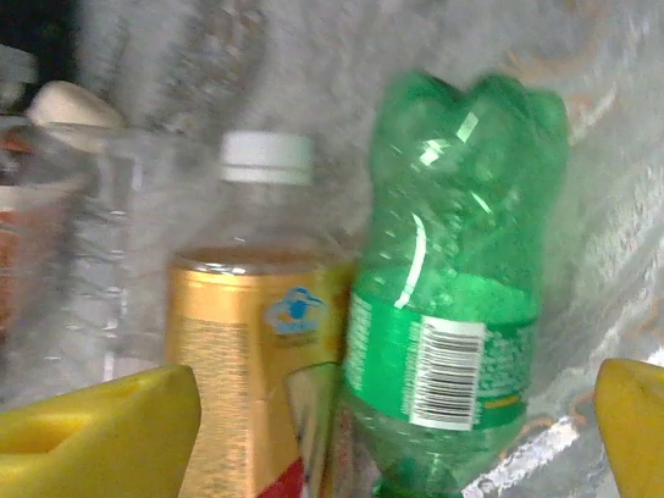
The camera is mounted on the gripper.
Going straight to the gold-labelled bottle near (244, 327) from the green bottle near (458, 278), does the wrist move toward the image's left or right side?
Left.

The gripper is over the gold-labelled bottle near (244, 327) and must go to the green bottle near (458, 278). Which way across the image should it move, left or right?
Right.

